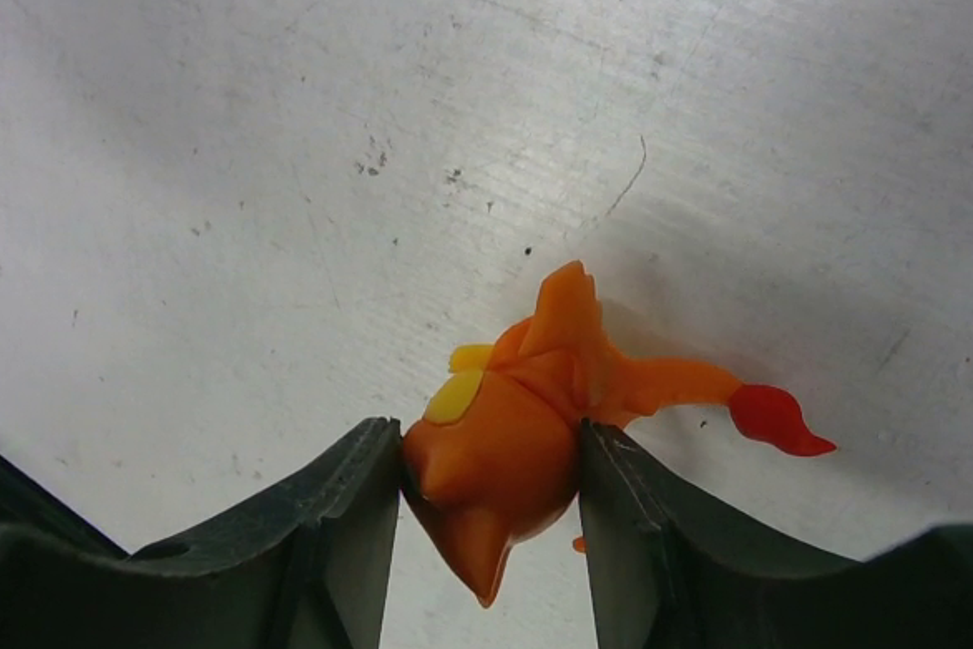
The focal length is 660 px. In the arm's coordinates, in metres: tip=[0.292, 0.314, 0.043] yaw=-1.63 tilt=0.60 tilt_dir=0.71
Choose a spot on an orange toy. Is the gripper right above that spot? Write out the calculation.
Orange toy: at (503, 442)
Spot straight below the gripper: (480, 405)
Gap right in the image ~ 0.012 m
Gap up in the image ~ 0.004 m
Image right, in the arm's axes = (cos(yaw), sin(yaw)) = (cos(-1.63), sin(-1.63)) = (-0.059, -0.998)
Image up, in the arm's axes = (-sin(yaw), cos(yaw)) = (0.998, -0.059)
Move = gap right * image right + gap up * image up = 0.012 * (-0.059, -0.998) + 0.004 * (0.998, -0.059) = (0.003, -0.012) m
Target = tip + move = (0.292, 0.314) + (0.003, -0.012) = (0.295, 0.302) m
Distance to move = sqrt(0.003**2 + (-0.012)**2) = 0.012 m
Lined up (within 0.02 m)? 0.012 < 0.02, so yes
